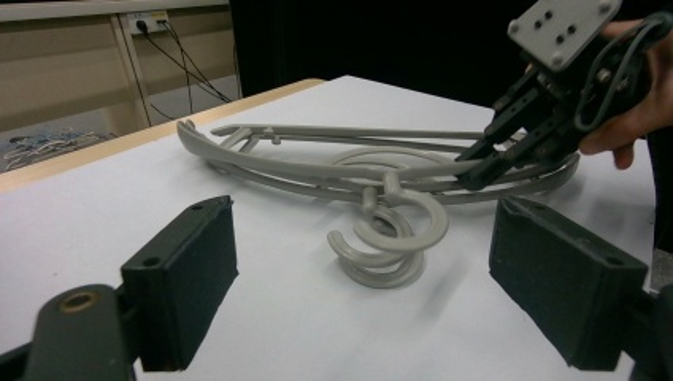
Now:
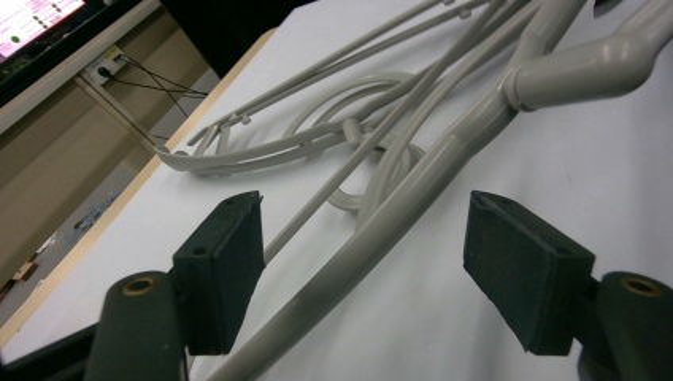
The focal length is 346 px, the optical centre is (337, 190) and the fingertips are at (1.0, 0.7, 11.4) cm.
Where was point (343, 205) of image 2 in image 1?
[339, 250]
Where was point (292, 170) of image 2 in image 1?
[296, 202]
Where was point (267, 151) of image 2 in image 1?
[285, 173]
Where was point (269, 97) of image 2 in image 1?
[304, 134]
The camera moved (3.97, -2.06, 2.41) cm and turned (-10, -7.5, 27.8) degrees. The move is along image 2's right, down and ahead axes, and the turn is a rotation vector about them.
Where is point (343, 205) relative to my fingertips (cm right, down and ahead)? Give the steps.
Match in image 1: (339, 250)
Lens distortion: small
Corrected for the turn = (339, 250) rotated by (10, 7.5, -27.8) degrees = (396, 173)
Disparity in x = 396 - 343 = 53 px
Pixels from centre = 396 - 337 = 59 px
Depth = (focal length * move right - pixels from centre * move ahead) / disparity = (346 * 3.97 - 59 * 2.41) / 53 = (1373.62 - 142.19) / 53 = 1231.43 / 53 = 23.2 cm
Right of the camera = (x - centre x) * depth / focal length = (343 - 337) * 23.2 / 346 = 0.4 cm
Down from the camera = (y - centre y) * depth / focal length = (205 - 190) * 23.2 / 346 = 1.0 cm
Offset = (right, down, depth) - fingertips = (0.4, 1.0, 23.2) - (1.0, 0.7, 11.4) = (-0.6, 0.3, 11.8) cm
Between the fingers? no
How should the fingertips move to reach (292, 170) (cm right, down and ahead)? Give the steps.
Match in image 1: (296, 202)
Lens distortion: small
Corrected for the turn = (296, 202) rotated by (10, 7.5, -27.8) degrees = (336, 151)
Disparity in x = 336 - 292 = 44 px
Pixels from centre = 336 - 337 = -1 px
Depth = (focal length * move right - pixels from centre * move ahead) / disparity = (346 * 3.97 - (-1) * 2.41) / 44 = (1373.62 - (-2.41)) / 44 = 1376.03 / 44 = 31.3 cm
Right of the camera = (x - centre x) * depth / focal length = (292 - 337) * 31.3 / 346 = -4.1 cm
Down from the camera = (y - centre y) * depth / focal length = (170 - 190) * 31.3 / 346 = -1.8 cm
Offset = (right, down, depth) - fingertips = (-4.1, -1.8, 31.3) - (1.0, 0.7, 11.4) = (-5.1, -2.5, 19.9) cm
Between the fingers? no
